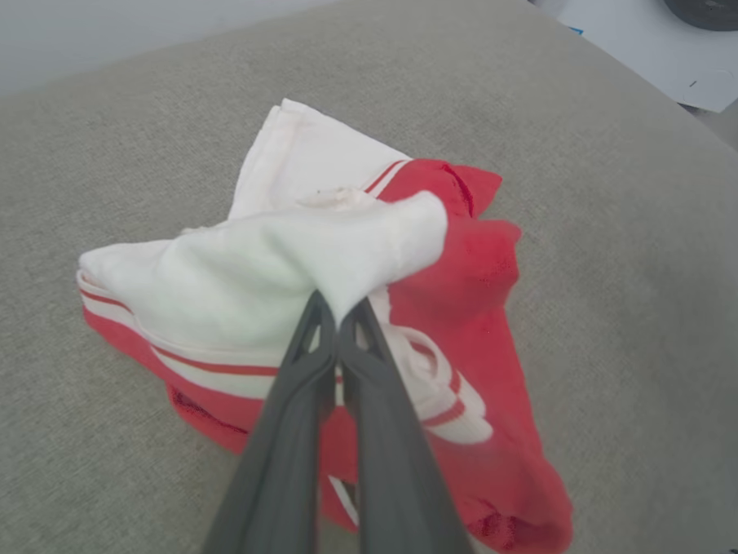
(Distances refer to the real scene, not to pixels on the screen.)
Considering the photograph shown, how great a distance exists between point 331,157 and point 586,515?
24.0cm

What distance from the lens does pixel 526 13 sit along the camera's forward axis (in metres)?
0.446

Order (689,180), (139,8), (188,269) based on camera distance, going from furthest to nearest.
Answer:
(139,8), (689,180), (188,269)

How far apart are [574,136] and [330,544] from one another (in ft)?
1.119

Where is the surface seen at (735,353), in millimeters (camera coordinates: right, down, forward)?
(243, 51, 263)

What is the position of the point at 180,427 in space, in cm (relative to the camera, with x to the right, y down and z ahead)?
(-8.0, 6.4, 16.6)

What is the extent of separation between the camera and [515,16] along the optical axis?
0.436m

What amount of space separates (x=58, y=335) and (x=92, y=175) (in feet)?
0.324

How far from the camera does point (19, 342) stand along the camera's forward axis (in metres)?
0.169

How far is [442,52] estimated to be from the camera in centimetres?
35.8

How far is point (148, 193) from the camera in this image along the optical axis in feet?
0.722

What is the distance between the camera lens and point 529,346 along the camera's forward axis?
225 millimetres

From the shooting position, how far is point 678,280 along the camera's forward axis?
28.0 cm

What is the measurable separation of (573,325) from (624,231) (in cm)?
10.1

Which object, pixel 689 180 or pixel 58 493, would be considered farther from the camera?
pixel 689 180

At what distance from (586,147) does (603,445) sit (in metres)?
0.235

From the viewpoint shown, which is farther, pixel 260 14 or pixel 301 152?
pixel 260 14

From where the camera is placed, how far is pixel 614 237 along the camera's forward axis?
0.928 feet

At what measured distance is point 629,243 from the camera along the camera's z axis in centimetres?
28.4

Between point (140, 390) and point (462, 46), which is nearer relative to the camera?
point (140, 390)

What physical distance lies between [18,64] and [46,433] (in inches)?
15.88

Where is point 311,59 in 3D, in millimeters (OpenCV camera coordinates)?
(-47, -177, 318)

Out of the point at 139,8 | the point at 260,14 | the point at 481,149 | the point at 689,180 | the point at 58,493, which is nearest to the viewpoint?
the point at 58,493
